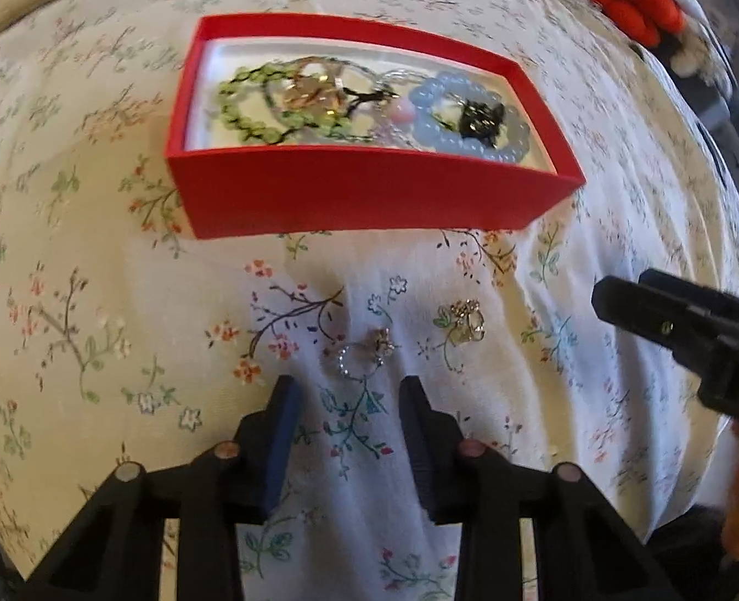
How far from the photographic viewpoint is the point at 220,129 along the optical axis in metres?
0.105

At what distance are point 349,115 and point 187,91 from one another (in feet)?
0.211

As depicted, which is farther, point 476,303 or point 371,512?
point 476,303

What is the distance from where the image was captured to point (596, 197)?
0.214 meters

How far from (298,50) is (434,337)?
0.150 meters

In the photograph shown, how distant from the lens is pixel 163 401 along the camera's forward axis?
10.9cm

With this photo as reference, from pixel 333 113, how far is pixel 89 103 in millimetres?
162

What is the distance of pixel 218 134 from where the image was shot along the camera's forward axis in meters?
0.104

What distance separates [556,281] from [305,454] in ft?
0.543

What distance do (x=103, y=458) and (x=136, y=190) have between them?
12.0 cm

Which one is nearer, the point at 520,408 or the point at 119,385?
the point at 119,385

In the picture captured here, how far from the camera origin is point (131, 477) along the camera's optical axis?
0.059 metres

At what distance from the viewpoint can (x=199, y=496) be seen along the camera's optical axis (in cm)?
5.9

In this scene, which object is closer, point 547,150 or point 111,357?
point 111,357

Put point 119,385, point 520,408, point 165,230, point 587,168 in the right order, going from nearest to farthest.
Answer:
point 119,385, point 165,230, point 520,408, point 587,168

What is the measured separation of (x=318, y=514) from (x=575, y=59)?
0.529 meters

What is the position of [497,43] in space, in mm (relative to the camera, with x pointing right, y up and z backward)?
(131, 251, -244)

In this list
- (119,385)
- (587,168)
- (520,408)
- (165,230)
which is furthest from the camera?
(587,168)

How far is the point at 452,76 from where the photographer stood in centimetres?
14.6

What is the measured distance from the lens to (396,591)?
0.108m

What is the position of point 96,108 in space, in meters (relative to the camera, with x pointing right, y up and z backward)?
(-0.158, 0.115, -0.125)

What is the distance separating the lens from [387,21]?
0.207 metres

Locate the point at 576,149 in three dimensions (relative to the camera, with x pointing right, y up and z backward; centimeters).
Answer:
(17.7, 12.6, -22.6)
